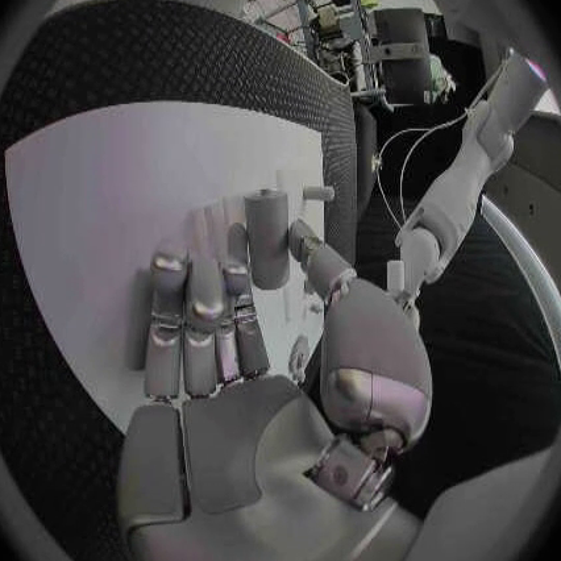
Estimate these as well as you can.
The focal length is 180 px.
point-to-point distance the small grey cylindrical peg near [269, 239]–the point at [239, 133]: 8.6 centimeters
farthest of the point at [418, 279] and the point at [273, 245]: the point at [418, 279]
depth separation the point at [286, 80] to the point at [285, 362]: 10.2 centimeters
sensor-to-small grey cylindrical peg near [269, 239] distance: 12.8 centimeters
